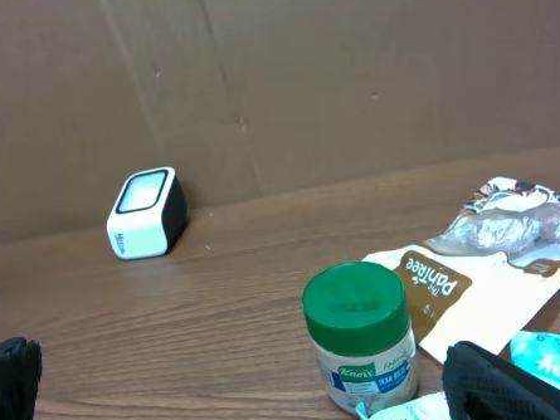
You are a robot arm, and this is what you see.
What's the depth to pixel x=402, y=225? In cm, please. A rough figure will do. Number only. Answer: 48
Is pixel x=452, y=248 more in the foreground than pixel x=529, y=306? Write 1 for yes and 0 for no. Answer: 0
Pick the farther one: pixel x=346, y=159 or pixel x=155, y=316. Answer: pixel x=346, y=159
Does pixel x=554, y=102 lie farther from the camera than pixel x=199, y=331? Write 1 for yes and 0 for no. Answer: 1
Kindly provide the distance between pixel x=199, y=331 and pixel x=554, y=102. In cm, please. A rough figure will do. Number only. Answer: 52
